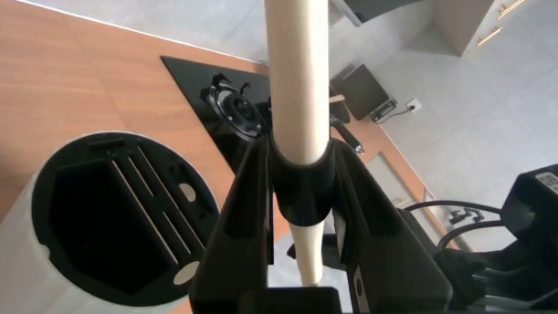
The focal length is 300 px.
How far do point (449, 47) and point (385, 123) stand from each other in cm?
60.9

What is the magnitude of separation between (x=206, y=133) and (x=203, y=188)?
1.484ft

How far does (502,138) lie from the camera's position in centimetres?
185.7

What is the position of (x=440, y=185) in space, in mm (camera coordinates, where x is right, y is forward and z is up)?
(1101, 2025, -196)

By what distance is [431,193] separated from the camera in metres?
2.042

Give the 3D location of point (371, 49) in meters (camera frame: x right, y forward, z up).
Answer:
(0.534, 1.735, 0.623)

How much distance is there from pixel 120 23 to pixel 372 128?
1576mm

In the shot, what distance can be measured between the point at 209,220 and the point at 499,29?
222.3 cm

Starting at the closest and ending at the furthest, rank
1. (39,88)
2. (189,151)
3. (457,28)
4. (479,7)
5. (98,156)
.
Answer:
(98,156) → (39,88) → (189,151) → (479,7) → (457,28)

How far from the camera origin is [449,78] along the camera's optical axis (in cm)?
193.8

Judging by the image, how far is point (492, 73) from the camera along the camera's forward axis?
183.8 centimetres

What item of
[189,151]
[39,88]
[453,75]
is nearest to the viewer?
[39,88]

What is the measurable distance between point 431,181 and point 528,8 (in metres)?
1.133

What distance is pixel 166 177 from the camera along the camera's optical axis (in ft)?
0.826

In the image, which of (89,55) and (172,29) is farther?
(172,29)

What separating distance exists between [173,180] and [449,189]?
2158 mm

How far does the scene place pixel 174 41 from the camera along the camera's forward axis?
2.605 ft

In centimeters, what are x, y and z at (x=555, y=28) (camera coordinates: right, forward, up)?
(156.6, 169.3, 72.6)

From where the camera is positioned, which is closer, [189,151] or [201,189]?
[201,189]

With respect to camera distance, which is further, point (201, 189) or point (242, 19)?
point (242, 19)

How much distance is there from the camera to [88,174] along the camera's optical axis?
0.209 meters

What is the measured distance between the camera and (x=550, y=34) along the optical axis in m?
1.705

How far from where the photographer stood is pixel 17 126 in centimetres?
39.3
